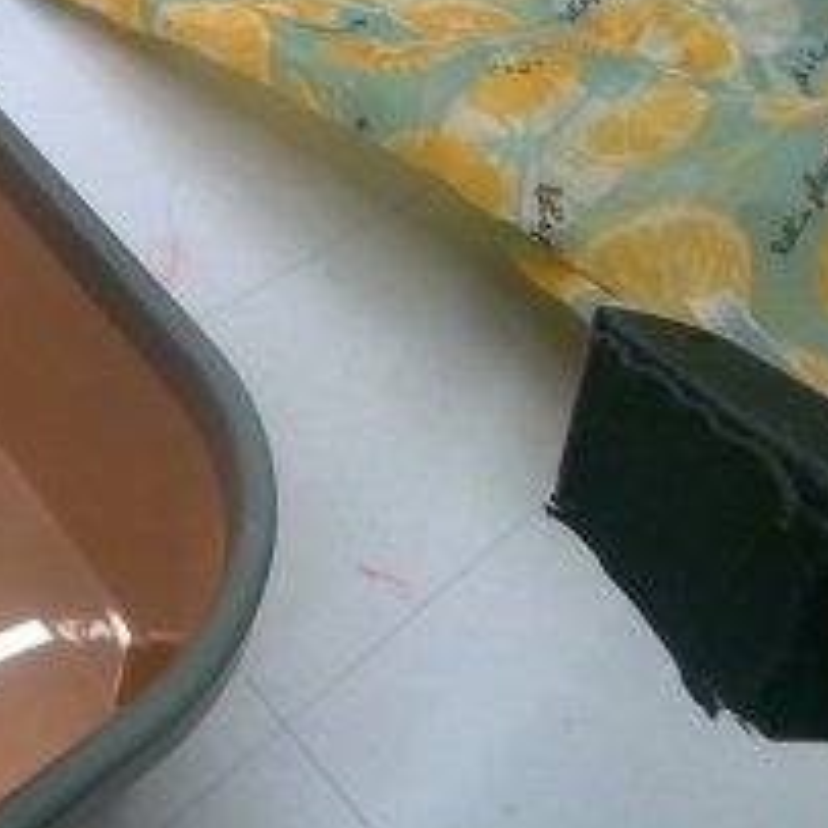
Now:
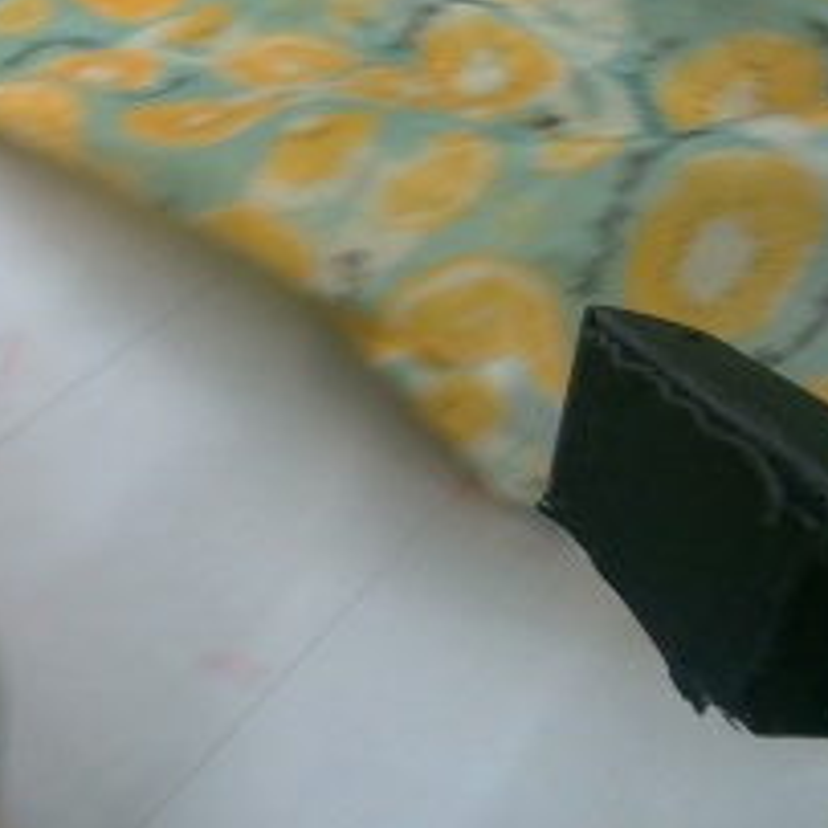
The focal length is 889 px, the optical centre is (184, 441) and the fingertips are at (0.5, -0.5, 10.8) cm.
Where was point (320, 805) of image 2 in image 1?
[470, 718]
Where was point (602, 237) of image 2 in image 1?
[814, 193]
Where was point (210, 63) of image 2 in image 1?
[381, 13]
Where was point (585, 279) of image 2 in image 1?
[786, 235]
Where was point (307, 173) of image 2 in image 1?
[512, 104]
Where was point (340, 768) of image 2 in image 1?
[490, 686]
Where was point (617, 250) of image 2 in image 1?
[823, 210]
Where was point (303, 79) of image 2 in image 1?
[483, 32]
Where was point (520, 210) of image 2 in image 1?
[733, 157]
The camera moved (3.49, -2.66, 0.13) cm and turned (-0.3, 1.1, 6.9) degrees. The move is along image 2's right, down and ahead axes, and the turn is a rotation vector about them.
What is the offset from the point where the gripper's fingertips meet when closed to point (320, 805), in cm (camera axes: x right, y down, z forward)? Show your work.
Same point in image 1: (470, 718)
Lens distortion: small
Without the rotation = (470, 718) rotated by (0.3, -1.1, -6.9) degrees = (481, 676)
Disparity in x = 481 − 320 = 161 px
Pixels from centre = 481 − 184 = 297 px
Depth = (focal length × move right − pixels from centre × move ahead) / disparity = (889 × 3.49 − 297 × 0.13) / 161 = (3102.61 − 38.61) / 161 = 3064 / 161 = 19.0 cm
Right of the camera = (x − centre x) × depth / focal length = (320 − 184) × 19.0 / 889 = 2.9 cm
Down from the camera = (y − centre y) × depth / focal length = (805 − 441) × 19.0 / 889 = 7.8 cm
From the fingertips = (right, down, depth) − fingertips = (2.9, 7.8, 19.0) − (0.5, -0.5, 10.8) = (2.4, 8.3, 8.2) cm
Would closing now pinch that exact spot? no
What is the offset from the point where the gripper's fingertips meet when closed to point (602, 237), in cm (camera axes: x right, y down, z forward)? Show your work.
Same point in image 1: (814, 193)
Lens distortion: small
Without the rotation = (814, 193) rotated by (0.3, -1.1, -6.9) degrees = (756, 119)
Disparity in x = 756 − 602 = 154 px
Pixels from centre = 756 − 184 = 572 px
Depth = (focal length × move right − pixels from centre × move ahead) / disparity = (889 × 3.49 − 572 × 0.13) / 154 = (3102.61 − 74.36) / 154 = 3028.25 / 154 = 19.7 cm
Right of the camera = (x − centre x) × depth / focal length = (602 − 184) × 19.7 / 889 = 9.3 cm
Down from the camera = (y − centre y) × depth / focal length = (237 − 441) × 19.7 / 889 = -4.5 cm
From the fingertips = (right, down, depth) − fingertips = (9.3, -4.5, 19.7) − (0.5, -0.5, 10.8) = (8.8, -4.0, 8.9) cm
Would closing now pinch that exact spot? no
